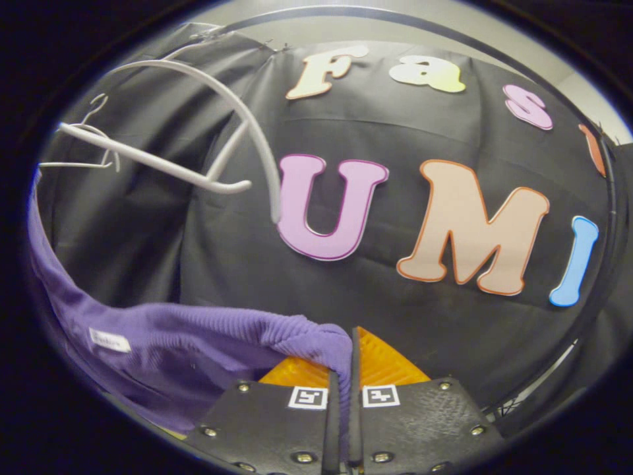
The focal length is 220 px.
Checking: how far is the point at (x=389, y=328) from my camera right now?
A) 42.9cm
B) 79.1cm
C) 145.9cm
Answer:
A) 42.9cm
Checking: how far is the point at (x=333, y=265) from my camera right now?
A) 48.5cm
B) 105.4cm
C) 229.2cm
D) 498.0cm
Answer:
A) 48.5cm
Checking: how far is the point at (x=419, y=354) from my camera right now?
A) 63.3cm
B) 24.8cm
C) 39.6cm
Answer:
C) 39.6cm
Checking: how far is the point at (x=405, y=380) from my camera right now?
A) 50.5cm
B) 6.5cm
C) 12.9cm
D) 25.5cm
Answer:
B) 6.5cm
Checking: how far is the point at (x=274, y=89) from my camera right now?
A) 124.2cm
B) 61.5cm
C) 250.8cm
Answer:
B) 61.5cm
